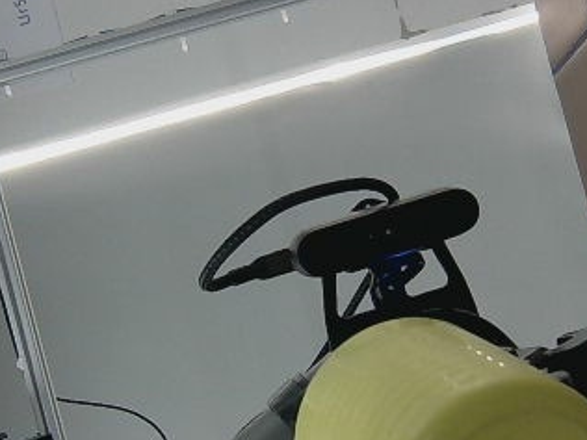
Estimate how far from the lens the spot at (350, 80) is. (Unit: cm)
Estimated at 270 cm.
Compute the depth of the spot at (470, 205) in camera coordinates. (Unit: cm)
Looks like 42 cm.
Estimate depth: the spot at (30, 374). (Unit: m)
Its depth is about 1.40 m.
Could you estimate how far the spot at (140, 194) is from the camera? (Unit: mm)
About 2717 mm from the camera.
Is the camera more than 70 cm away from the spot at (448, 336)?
No.
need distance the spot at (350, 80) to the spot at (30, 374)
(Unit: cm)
Around 158 cm.
